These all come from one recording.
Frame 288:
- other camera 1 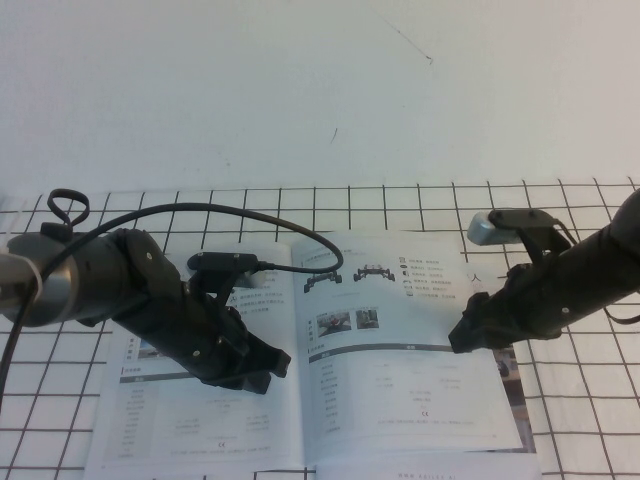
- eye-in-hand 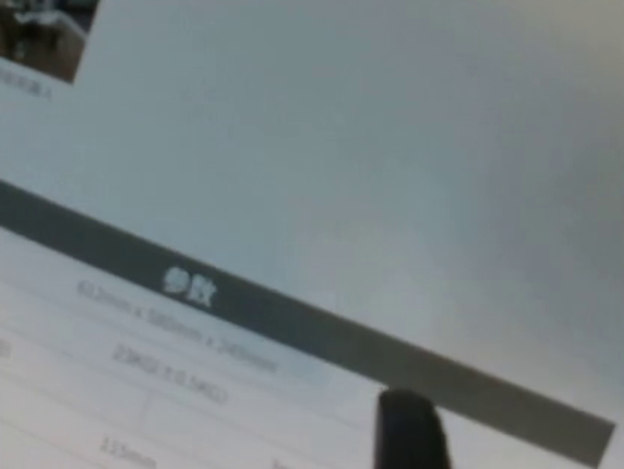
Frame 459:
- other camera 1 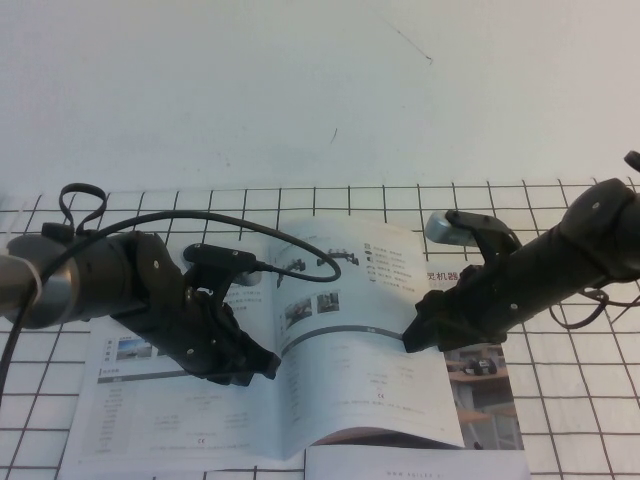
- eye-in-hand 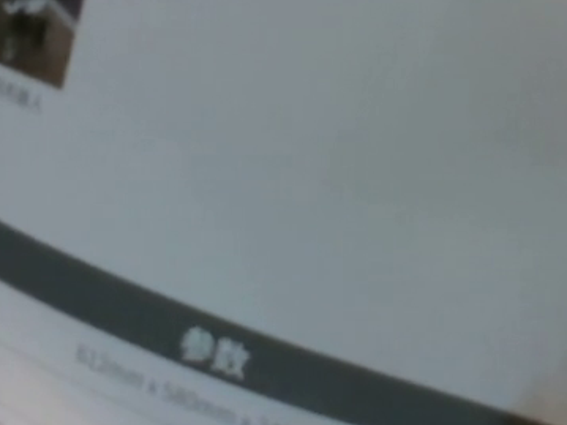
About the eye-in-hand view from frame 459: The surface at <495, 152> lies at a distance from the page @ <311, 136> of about 2.5cm.
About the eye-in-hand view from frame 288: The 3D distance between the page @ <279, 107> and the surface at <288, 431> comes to 5.6cm.
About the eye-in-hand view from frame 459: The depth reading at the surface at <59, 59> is 14.4cm.
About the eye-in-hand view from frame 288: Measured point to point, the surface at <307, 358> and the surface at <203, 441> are 2.4cm apart.
